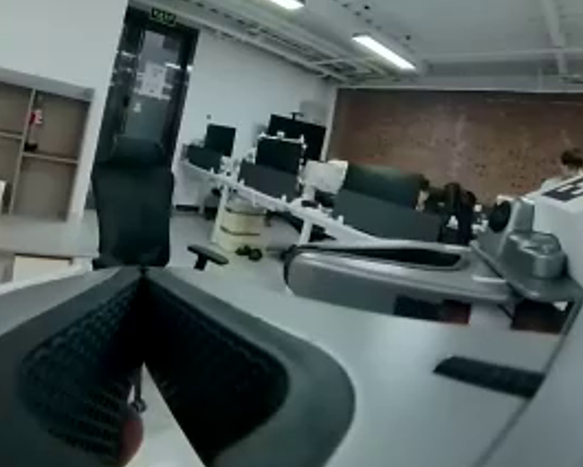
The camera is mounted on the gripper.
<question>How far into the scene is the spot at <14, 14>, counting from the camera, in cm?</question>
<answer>Approximately 80.3 cm.</answer>
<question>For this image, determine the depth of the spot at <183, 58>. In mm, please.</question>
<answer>The depth is 3926 mm.</answer>
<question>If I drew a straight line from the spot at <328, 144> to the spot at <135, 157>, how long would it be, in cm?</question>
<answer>They're about 508.3 cm apart.</answer>
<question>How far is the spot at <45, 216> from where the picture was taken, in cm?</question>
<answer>It's roughly 117.6 cm from the lens.</answer>
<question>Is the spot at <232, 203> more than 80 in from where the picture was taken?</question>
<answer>yes</answer>
